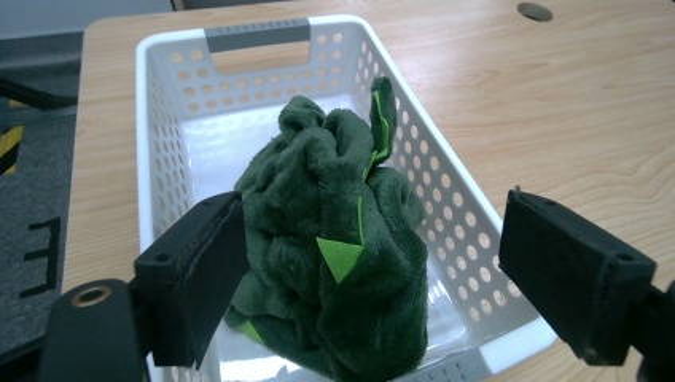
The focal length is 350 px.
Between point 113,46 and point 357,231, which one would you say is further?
point 113,46

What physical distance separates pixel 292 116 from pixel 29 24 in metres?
1.456

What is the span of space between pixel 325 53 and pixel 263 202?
0.168m

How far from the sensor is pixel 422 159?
229 millimetres

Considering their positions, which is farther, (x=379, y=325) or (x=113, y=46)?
(x=113, y=46)

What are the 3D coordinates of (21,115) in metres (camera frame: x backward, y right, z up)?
(-1.059, -0.977, 0.234)

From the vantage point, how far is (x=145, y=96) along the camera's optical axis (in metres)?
0.210

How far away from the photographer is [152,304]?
64 mm

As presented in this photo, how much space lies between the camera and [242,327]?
0.664 ft

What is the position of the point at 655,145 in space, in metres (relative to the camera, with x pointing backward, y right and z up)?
(-0.334, 0.309, 0.045)

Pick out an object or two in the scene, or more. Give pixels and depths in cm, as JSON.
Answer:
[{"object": "crumpled dark green plush cloth", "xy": [335, 239], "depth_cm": 13.8}]

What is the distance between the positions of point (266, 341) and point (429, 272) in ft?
0.380

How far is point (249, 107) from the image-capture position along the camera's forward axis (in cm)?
30.8

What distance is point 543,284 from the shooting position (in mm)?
82

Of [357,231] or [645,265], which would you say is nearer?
[645,265]

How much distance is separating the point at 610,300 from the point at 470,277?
0.487ft

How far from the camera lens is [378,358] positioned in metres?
0.143

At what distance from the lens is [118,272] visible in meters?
0.223
